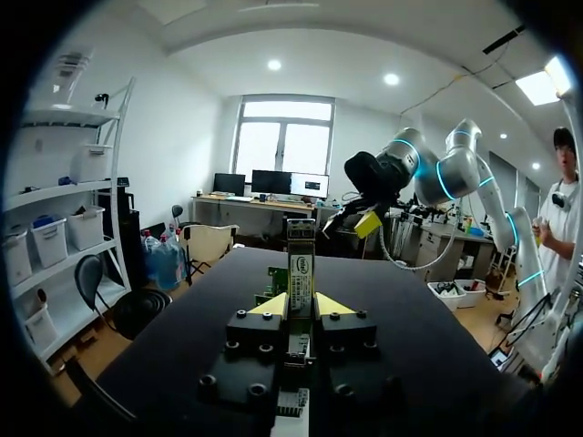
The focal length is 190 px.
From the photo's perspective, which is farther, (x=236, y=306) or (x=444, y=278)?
(x=444, y=278)

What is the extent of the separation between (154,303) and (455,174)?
1070mm

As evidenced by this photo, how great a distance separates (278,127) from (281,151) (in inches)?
17.36

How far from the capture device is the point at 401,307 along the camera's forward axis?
1.323 ft

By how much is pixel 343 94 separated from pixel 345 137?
732 millimetres

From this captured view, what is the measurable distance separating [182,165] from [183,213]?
0.713 metres

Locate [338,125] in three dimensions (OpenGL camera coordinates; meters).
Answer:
(0.626, 1.609, -2.832)

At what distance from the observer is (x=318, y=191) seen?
283.6cm

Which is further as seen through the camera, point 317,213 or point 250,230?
point 250,230

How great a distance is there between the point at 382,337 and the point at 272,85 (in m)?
3.222

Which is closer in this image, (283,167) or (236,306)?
(236,306)

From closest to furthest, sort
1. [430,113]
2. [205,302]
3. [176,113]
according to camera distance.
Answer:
[205,302]
[176,113]
[430,113]

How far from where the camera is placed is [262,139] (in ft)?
10.126

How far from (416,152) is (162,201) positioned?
262.9 centimetres

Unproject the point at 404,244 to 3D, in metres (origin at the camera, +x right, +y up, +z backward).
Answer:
(1.373, -0.290, -2.270)

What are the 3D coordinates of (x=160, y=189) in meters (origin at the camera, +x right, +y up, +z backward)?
(-1.771, 0.416, -1.936)

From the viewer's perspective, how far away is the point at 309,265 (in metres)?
0.121

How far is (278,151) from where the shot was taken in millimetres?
3078

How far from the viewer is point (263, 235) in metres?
3.219

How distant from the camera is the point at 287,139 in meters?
3.038

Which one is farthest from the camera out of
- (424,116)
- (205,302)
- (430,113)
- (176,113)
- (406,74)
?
(424,116)

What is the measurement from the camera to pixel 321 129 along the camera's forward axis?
9.624 ft

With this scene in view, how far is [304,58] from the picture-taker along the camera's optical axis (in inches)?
64.65
